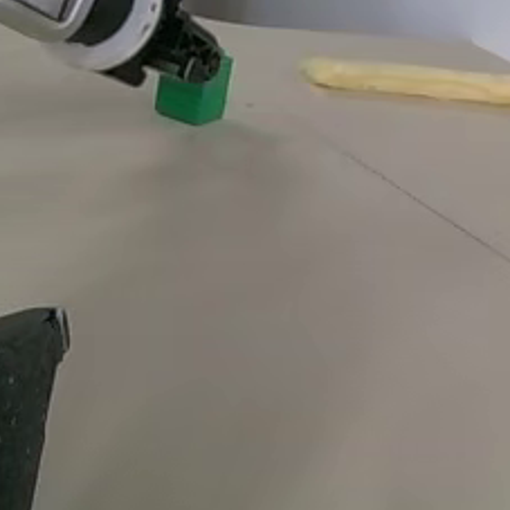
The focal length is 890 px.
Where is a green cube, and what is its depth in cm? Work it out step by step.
Pixel: (194, 104)
Endpoints: (155, 108), (229, 86)
Size in pixels = √((229 - 155)² + (108 - 86)²) = 77 px
True size ≈ 4.5 cm
Depth = focal length · true size / size in pixels = 890 · 4.5 / 77 = 52.0 cm
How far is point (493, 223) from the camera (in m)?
0.466
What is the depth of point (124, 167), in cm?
43.2
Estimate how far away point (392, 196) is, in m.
0.475
